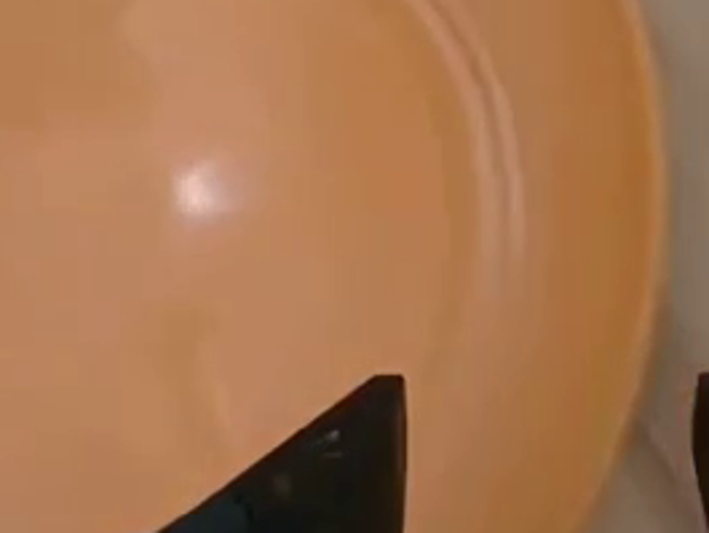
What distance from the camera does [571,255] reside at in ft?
0.532

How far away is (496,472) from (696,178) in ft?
0.228

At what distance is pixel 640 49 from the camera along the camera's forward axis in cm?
16.5

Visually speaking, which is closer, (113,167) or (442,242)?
(442,242)

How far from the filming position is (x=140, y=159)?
0.639 feet

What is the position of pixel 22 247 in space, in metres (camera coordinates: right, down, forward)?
(-0.071, -0.004, 0.199)

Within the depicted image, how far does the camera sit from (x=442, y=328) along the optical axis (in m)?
0.168

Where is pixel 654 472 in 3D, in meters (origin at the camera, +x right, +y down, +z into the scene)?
(0.054, 0.037, 0.151)

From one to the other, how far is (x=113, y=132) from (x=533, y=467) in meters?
0.115

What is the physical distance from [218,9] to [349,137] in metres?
0.044

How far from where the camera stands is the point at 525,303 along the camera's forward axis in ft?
0.538

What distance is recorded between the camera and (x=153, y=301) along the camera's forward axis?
187 mm

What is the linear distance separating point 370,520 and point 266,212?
0.108 metres

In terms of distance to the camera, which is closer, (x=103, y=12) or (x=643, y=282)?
(x=643, y=282)

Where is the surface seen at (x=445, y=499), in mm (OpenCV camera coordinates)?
(17, 43, 160)

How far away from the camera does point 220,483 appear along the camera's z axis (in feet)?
0.563

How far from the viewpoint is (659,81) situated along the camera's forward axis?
0.171 m

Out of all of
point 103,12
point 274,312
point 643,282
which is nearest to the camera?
point 643,282

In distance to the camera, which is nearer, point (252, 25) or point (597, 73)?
point (597, 73)

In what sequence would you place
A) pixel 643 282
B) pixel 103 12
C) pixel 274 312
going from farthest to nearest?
pixel 103 12 → pixel 274 312 → pixel 643 282

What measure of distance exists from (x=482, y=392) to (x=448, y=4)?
8.2 centimetres

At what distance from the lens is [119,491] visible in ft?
0.584
